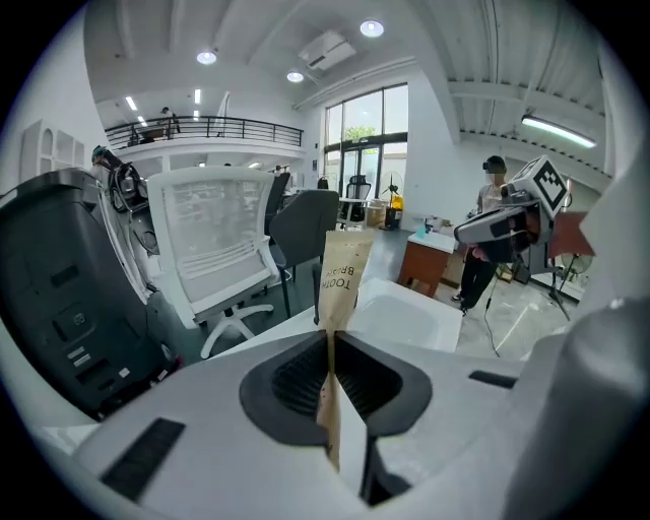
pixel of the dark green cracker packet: Not in this picture.
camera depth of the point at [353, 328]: 396 millimeters.
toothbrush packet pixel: [343, 277]
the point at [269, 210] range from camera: 1102 millimeters.
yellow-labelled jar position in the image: No yellow-labelled jar in this image.
